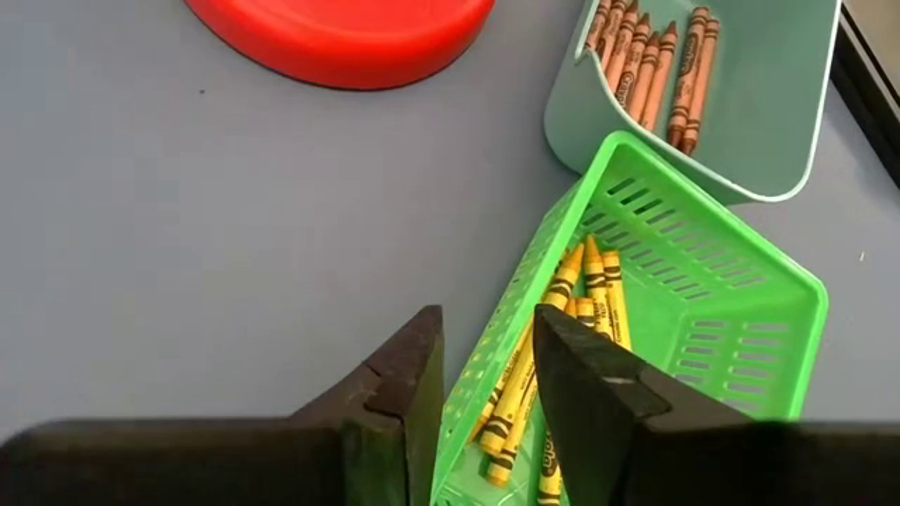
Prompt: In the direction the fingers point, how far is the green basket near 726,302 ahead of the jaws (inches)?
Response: Approximately 3.4 inches.

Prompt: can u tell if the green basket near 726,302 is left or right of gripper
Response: Right!

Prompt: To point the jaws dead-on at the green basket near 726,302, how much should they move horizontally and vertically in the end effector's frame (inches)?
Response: Shift 4.4 inches to the right and 1.4 inches down.

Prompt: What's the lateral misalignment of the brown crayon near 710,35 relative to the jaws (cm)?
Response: Looks like 13.3 centimetres to the right.

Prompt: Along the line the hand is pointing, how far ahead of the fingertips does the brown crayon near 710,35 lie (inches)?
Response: 7.1 inches along the approach axis.

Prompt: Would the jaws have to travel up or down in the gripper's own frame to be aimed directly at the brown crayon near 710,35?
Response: In the gripper's frame, the vertical direction toward the brown crayon near 710,35 is up.

